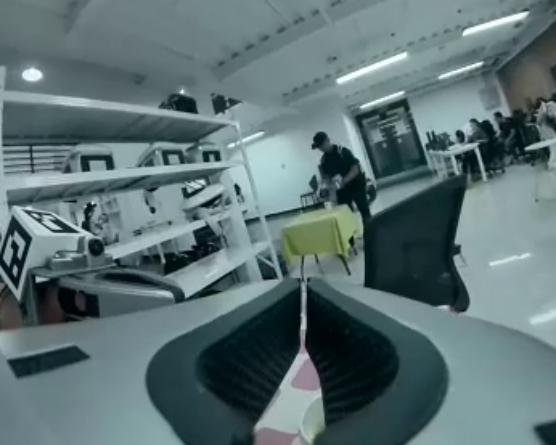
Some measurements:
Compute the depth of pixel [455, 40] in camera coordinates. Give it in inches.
It's roughly 117.9 inches from the lens.
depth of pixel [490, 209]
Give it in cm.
Pixel [490, 209] sits about 255.8 centimeters away.
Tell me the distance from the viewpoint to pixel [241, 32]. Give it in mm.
2257 millimeters or so.
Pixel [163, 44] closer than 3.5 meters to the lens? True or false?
true
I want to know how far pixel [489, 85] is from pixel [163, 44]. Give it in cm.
It's about 608.0 centimeters.
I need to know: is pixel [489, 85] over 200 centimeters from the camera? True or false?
true
